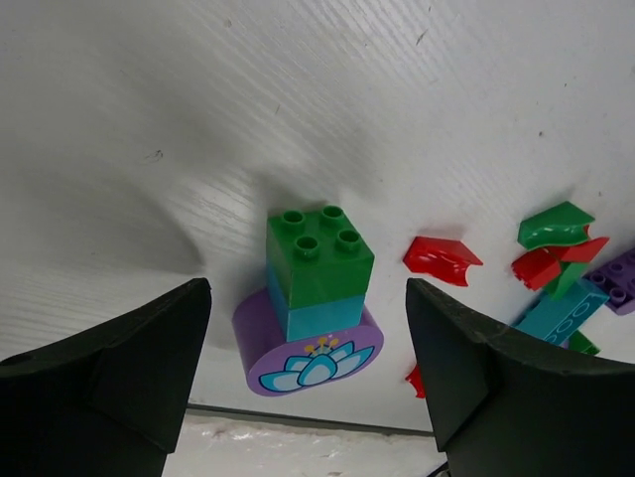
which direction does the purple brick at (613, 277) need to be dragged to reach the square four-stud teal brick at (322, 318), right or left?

left

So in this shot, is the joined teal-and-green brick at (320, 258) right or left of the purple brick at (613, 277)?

left

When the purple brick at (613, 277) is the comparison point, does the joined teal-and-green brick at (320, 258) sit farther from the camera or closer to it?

closer

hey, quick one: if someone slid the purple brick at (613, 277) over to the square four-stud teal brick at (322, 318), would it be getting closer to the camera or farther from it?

closer

